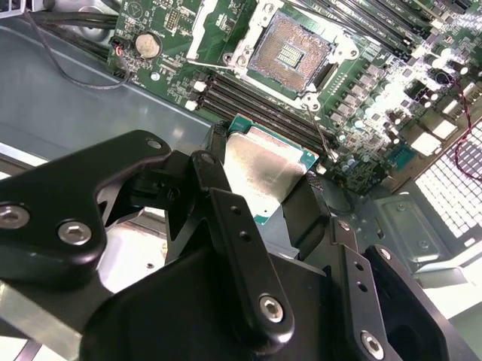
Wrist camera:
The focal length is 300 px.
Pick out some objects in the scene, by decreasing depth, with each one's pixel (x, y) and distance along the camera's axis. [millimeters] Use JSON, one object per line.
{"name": "black RAM slot", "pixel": [277, 111], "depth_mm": 287}
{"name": "black RAM slot", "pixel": [210, 104], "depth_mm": 286}
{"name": "black RAM slot", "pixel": [245, 107], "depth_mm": 286}
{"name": "black cable", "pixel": [102, 52], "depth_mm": 277}
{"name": "green motherboard", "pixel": [370, 88], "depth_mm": 275}
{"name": "black cable", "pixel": [91, 24], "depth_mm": 258}
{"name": "red wire", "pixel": [466, 134], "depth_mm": 253}
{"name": "black cable", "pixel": [40, 16], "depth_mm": 247}
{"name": "black cable", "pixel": [35, 28], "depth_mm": 240}
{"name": "black RAM slot", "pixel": [392, 16], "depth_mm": 237}

